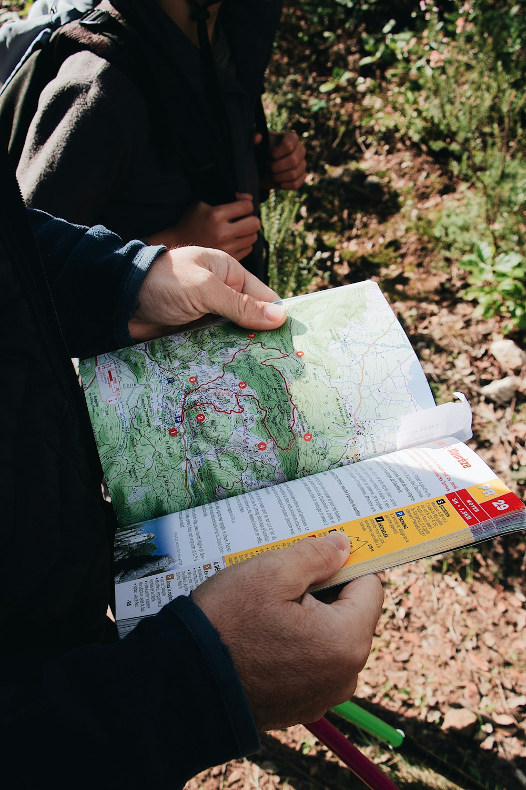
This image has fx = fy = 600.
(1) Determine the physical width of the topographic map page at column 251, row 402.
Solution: 3.9 in
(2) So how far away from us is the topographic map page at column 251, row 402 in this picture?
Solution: 14.2 in
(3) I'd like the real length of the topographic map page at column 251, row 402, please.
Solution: 7.7 in
